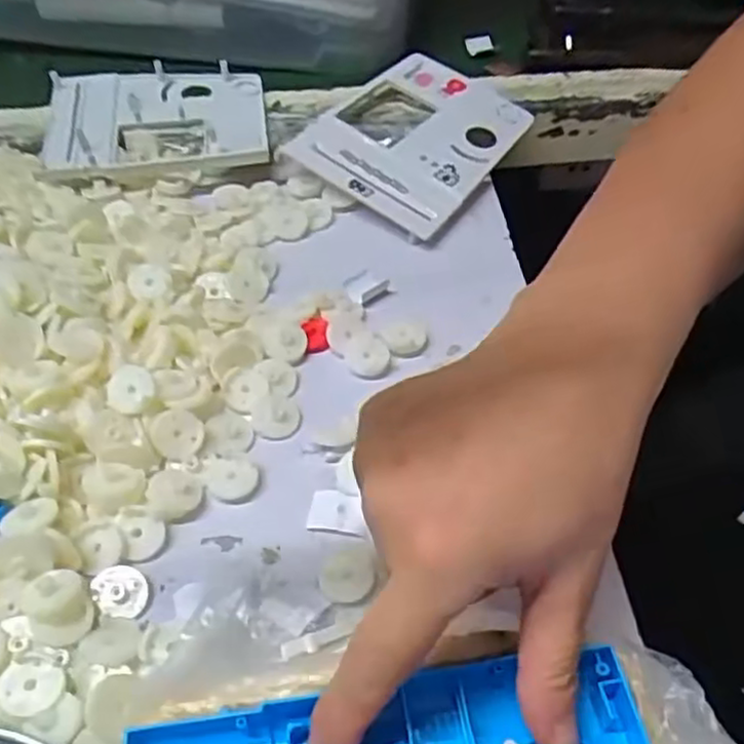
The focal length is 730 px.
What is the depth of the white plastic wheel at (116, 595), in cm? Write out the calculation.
Opposite edges: (89, 588), (150, 588)
Actual size: about 2.5 cm
Apparent size = 150 - 89 = 61 px
Depth = focal length * actual size / apparent size = 730 * 2.5 / 61 = 29.9 cm
